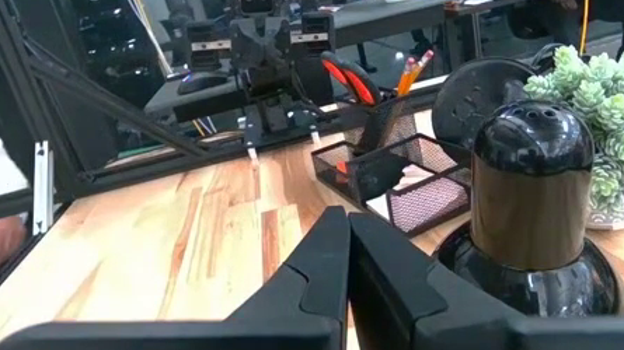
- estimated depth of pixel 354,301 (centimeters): 9.2
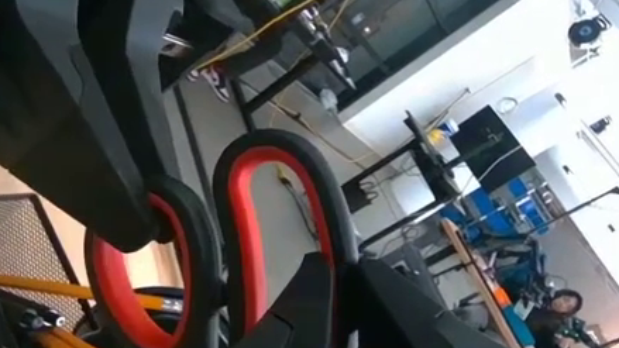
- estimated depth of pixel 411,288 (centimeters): 8.4
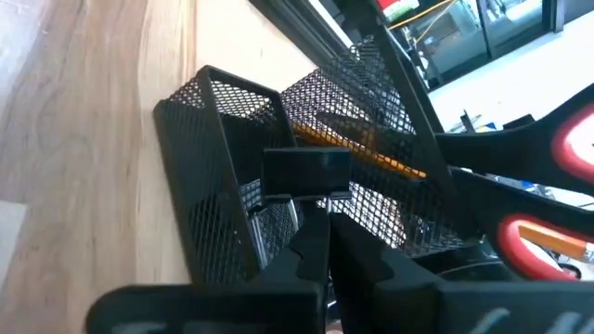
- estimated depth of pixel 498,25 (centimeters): 378.5
